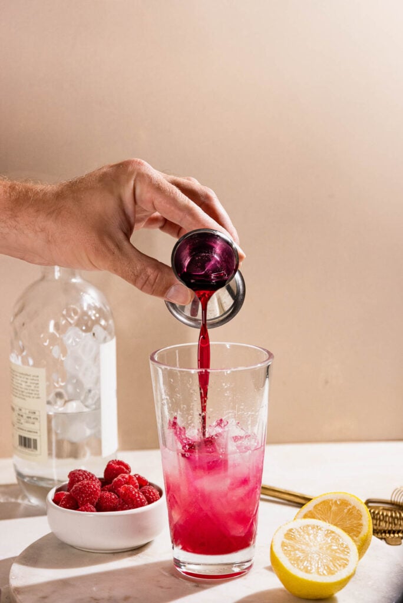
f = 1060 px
Actual length of the clear drinking glass, please. 158 millimeters
Actual length of the white ceramic bowl at (106, 524), please. 82 millimeters
To grasp the lemon slice at (313, 557), what opening width is needed? 57 millimeters
Looking at the picture, what's the actual width of the metal jigger? 45 millimeters
